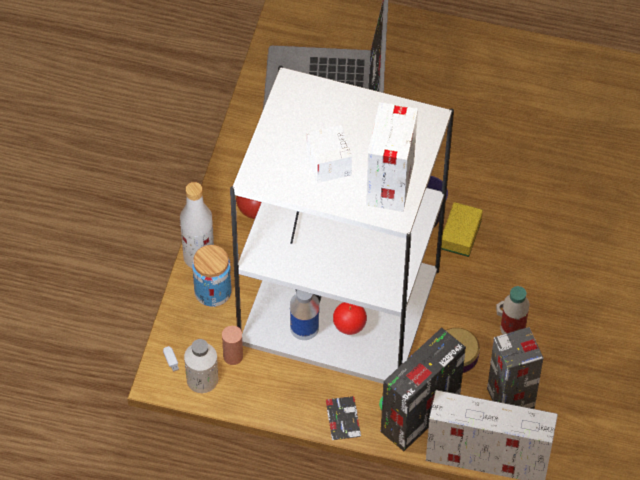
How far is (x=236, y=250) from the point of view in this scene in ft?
13.279

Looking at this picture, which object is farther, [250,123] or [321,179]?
[250,123]

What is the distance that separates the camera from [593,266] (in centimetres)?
443.1

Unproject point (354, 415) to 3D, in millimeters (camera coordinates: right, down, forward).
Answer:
(64, 324, 4251)

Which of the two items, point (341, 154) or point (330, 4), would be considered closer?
point (341, 154)

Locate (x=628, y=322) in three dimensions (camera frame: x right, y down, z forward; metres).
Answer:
(0.585, 0.157, 4.363)

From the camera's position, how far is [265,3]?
4778 mm

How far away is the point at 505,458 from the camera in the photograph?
412.6 cm

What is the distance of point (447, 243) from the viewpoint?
442.4 centimetres

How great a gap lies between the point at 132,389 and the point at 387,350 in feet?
1.580

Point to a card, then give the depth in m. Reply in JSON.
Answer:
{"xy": [343, 418], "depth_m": 4.247}

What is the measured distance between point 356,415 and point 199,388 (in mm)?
295

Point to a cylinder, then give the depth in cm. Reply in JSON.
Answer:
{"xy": [232, 345], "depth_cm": 424.7}

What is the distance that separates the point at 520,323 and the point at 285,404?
18.28 inches

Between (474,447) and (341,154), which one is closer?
(341,154)

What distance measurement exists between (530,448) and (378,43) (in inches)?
36.31

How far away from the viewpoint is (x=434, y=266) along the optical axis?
4410 mm

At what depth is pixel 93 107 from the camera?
558.7 centimetres

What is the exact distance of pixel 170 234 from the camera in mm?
5389
